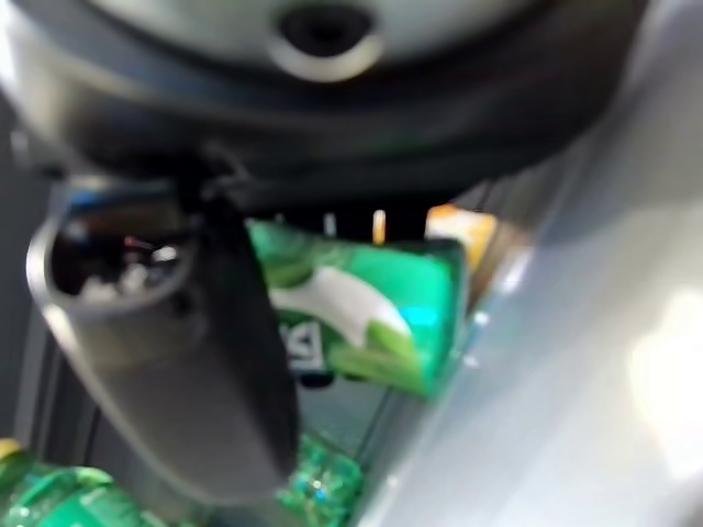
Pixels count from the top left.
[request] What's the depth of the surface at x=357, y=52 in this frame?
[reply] 1.7 inches
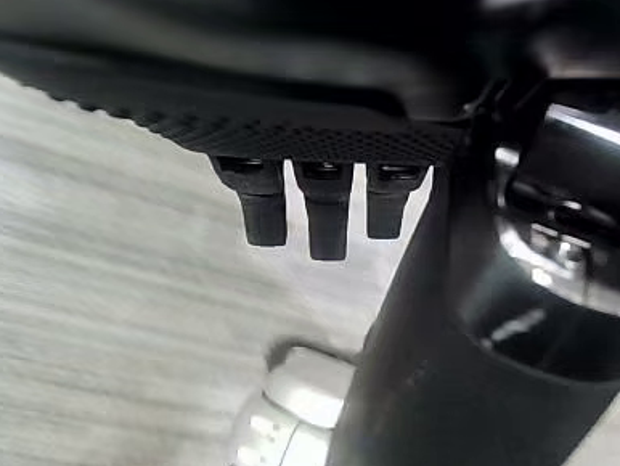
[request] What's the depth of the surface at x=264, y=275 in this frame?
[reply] 24.6 inches
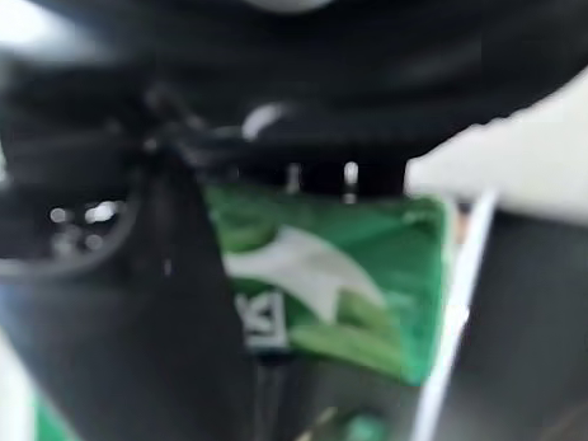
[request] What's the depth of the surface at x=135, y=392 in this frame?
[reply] 3.0 inches
